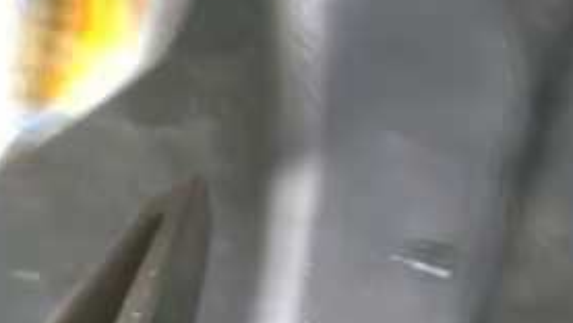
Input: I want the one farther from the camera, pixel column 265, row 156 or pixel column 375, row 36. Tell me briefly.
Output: Pixel column 265, row 156 is deeper.
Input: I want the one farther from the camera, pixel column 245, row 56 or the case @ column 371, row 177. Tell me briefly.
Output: Pixel column 245, row 56 is deeper.
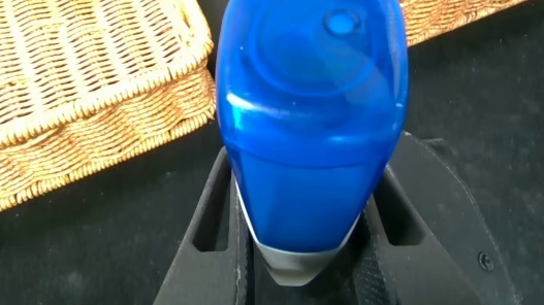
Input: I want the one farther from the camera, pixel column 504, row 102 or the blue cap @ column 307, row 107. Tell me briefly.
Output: Pixel column 504, row 102 is deeper.
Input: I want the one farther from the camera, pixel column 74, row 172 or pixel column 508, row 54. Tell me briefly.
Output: Pixel column 508, row 54 is deeper.
